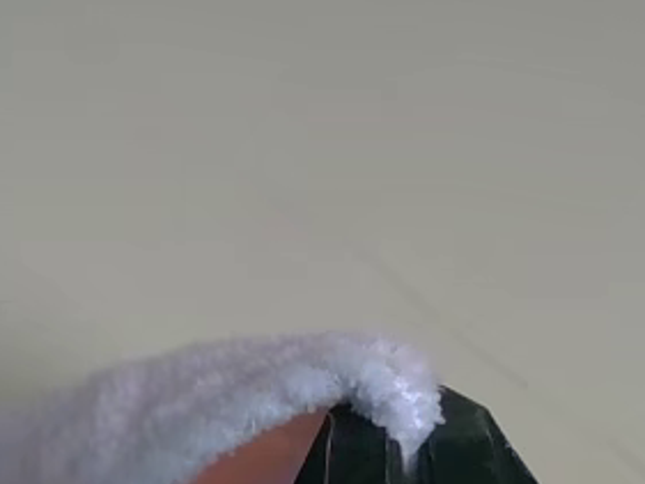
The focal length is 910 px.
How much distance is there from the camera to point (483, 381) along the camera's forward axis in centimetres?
43.6

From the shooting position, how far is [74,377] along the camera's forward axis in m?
0.341

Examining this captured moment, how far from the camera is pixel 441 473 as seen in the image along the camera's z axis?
4.02 inches

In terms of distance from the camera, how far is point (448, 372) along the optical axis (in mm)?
431
